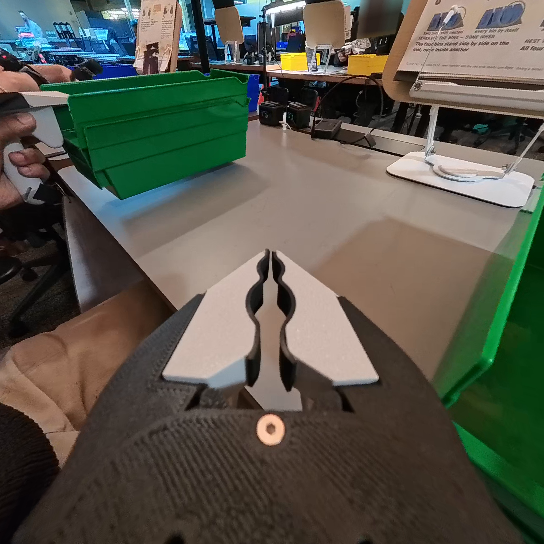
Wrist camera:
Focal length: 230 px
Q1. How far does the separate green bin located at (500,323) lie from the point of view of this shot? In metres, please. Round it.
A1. 0.10 m

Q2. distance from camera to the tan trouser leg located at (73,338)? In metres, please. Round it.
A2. 0.31 m

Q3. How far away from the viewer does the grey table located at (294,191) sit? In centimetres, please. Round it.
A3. 41 cm

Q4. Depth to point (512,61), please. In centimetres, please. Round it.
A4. 29 cm

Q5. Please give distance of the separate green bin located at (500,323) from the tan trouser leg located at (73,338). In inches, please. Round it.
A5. 17 in

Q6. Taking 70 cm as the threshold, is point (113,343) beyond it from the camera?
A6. no

